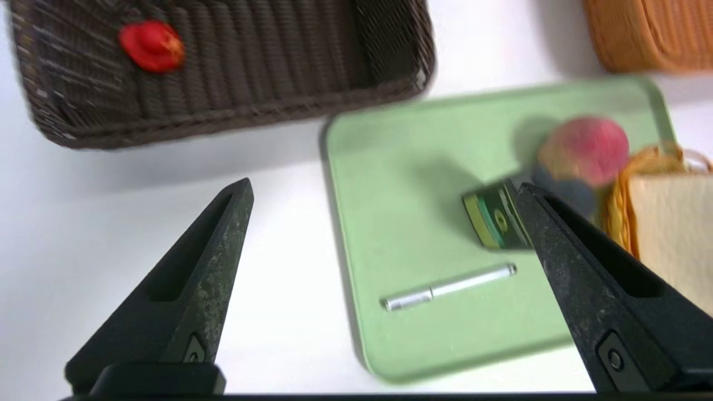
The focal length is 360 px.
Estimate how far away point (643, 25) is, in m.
0.329
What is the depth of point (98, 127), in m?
0.249
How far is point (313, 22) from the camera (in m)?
0.375
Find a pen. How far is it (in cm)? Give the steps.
Location: (421, 296)
Edge pixels: (384, 307), (516, 267)
Apparent size = sqrt((516 - 384)^2 + (307 - 267)^2) = 138 px
True size ≈ 14.1 cm
Distance from the camera = focal length * true size / apparent size = 360 * 14.1 / 138 = 36.8 cm
